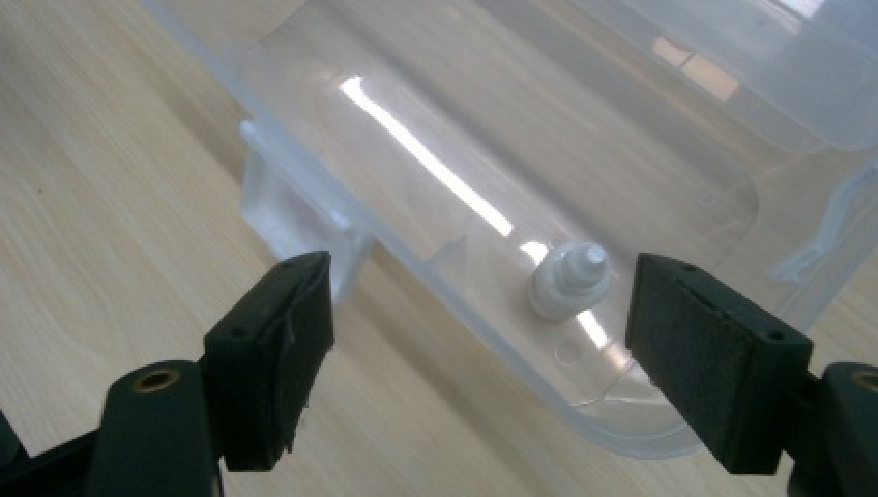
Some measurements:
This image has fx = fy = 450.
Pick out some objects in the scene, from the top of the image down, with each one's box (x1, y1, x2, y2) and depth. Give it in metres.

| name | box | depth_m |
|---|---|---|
| clear plastic container | [145, 0, 878, 458] | 0.273 |
| small white bottle | [528, 242, 611, 321] | 0.178 |

